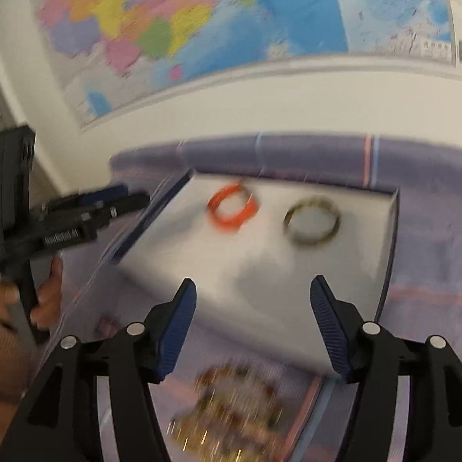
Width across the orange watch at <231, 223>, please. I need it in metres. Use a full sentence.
Measured across, the orange watch at <231, 223> comes to 0.059 m.

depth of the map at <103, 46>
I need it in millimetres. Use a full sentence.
The distance between the lens and the map at <103, 46> is 327 mm.

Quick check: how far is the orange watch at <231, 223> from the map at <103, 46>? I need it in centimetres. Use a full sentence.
Measured point to point, the orange watch at <231, 223> and the map at <103, 46> are 47.1 cm apart.

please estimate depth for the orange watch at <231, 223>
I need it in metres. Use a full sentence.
From where the picture was taken, the orange watch at <231, 223> is about 0.276 m away.

